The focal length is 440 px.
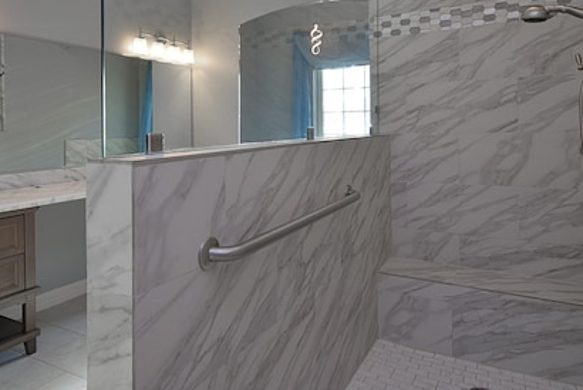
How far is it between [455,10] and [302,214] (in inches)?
69.0

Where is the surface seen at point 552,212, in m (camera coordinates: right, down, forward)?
(1.41, 0.09, 2.45)

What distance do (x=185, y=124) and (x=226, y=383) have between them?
28.2 inches

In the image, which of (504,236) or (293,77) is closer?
(293,77)

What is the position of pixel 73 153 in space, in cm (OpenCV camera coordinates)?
(-148, -29, 289)

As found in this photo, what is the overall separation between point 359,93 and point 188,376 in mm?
1831

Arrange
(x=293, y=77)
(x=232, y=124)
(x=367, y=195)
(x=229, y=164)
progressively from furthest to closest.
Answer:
(x=367, y=195) > (x=293, y=77) > (x=232, y=124) > (x=229, y=164)

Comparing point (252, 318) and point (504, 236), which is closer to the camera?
point (252, 318)

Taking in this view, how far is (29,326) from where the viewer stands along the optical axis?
2283mm

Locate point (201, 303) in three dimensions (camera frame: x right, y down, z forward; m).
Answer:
(-0.22, 0.26, 1.08)

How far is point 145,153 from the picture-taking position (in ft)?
3.47

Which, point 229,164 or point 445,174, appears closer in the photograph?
point 229,164

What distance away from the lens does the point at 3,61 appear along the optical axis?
2.56m

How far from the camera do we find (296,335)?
1.56m

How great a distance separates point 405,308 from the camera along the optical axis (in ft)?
8.06

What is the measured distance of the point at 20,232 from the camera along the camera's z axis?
2.18 m

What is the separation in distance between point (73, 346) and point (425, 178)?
224cm

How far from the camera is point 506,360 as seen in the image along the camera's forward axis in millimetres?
2267

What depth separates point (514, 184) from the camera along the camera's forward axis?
8.21 feet

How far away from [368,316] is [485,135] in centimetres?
121

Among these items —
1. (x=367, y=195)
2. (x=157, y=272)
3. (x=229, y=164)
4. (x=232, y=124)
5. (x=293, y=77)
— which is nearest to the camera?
(x=157, y=272)

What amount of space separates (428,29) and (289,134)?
4.63 ft

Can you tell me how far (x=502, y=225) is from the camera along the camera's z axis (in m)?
2.56
